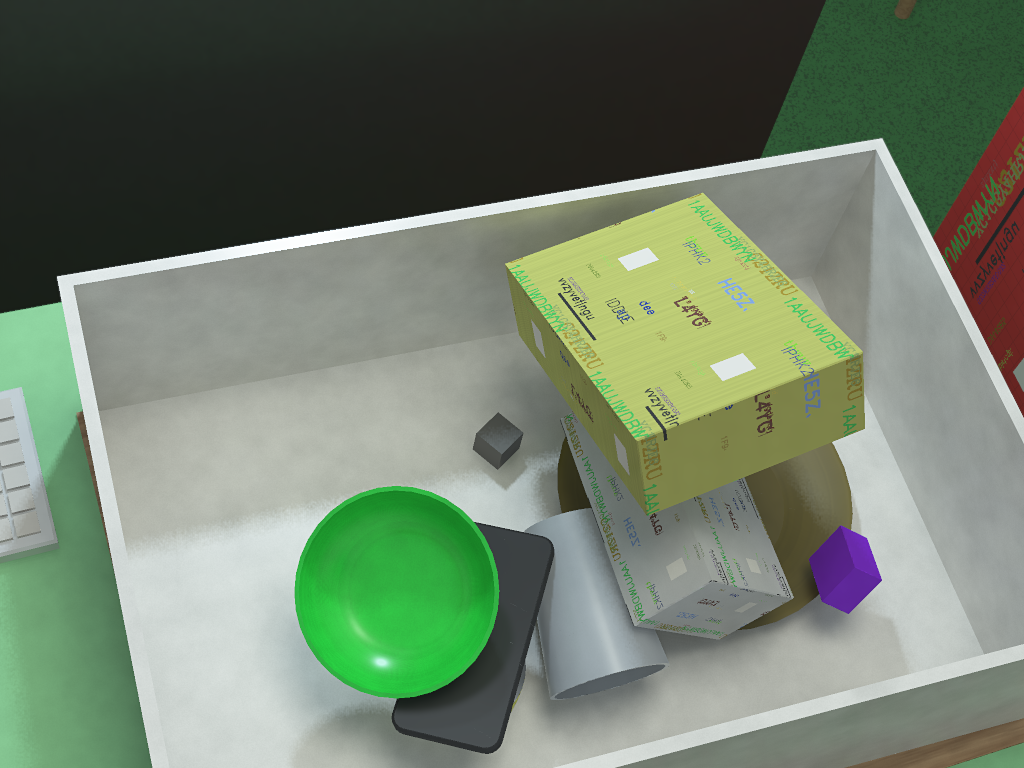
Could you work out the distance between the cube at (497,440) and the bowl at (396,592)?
roughly 6.9 inches
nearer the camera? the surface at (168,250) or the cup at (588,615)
The cup at (588,615) is closer.
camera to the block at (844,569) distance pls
Close to 43.9 inches.
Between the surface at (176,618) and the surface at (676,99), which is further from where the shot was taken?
My answer is the surface at (676,99).
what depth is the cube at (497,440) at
Looks like 46.5 inches.
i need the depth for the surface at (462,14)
Roughly 52.3 inches.
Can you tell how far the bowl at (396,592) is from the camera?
The camera is 41.4 inches from the bowl at (396,592).
